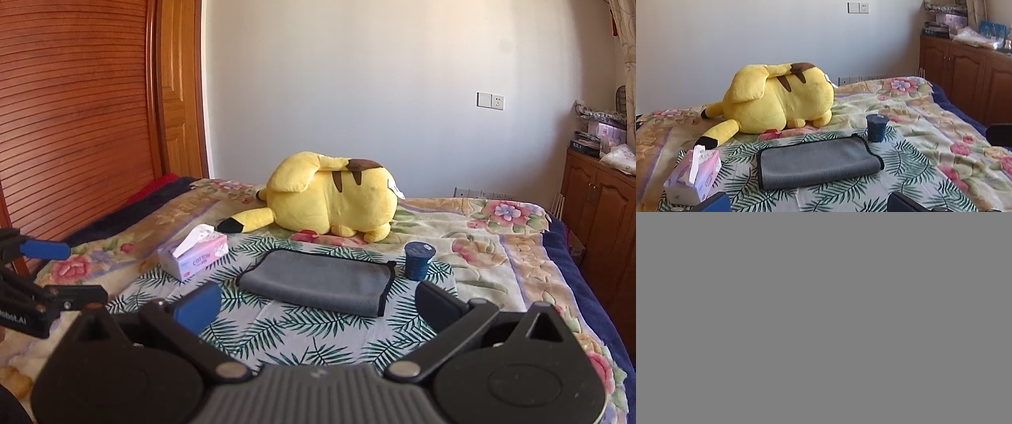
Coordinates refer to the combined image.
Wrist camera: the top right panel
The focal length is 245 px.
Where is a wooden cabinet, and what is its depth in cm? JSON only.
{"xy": [988, 81], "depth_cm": 121.2}
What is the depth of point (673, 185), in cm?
45.7
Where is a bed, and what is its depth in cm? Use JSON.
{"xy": [972, 146], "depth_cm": 68.2}
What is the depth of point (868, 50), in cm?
183.5
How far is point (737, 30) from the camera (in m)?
1.584
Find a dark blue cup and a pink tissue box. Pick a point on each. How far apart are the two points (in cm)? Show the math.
Dark blue cup: at (876, 127), depth: about 68.3 cm
Pink tissue box: at (693, 176), depth: about 46.7 cm
Offset in the image plane: about 44.7 cm
Depth offset = 68.3 - 46.7 = 21.6 cm
Total distance = sqrt(offset in the image plane^2 + depth offset^2) = sqrt(44.7^2 + 21.6^2) = 49.6 cm
